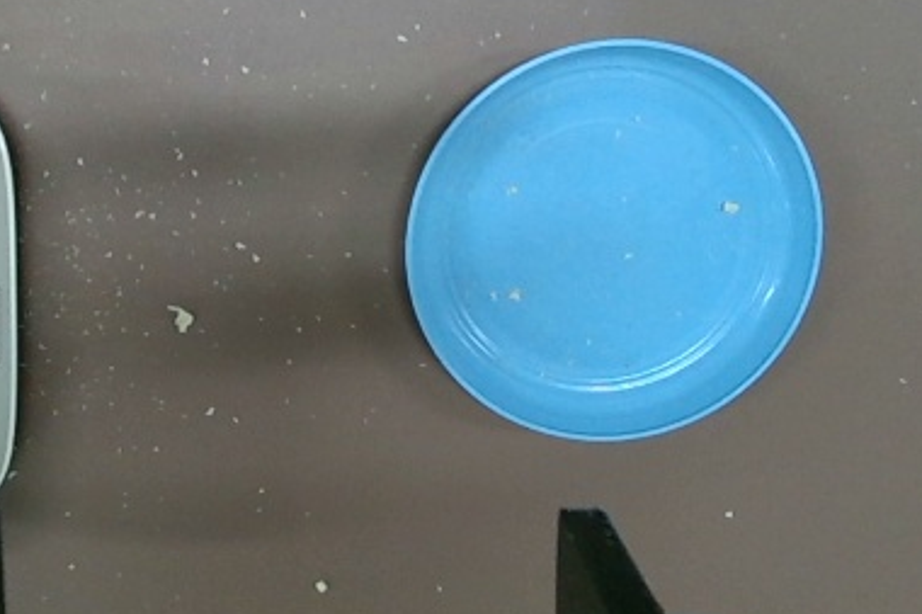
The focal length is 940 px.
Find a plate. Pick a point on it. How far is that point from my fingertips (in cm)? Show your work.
Where the fingertips would meet: pixel (284, 528), depth ≈ 16.4 cm
Plate: pixel (617, 229), depth ≈ 46.3 cm
Ahead = object depth - fingertip depth = 46.3 - 16.4 = 29.9 cm
Right of the fingertips ≈ 14.6 cm
Down from the fingertips ≈ -3.5 cm
Distance = √(ahead² + right² + down²) = √(29.9² + 14.6² + (-3.5)²) = 33.5 cm
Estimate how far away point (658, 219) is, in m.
0.46
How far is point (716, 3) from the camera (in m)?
0.45
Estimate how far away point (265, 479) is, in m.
0.49
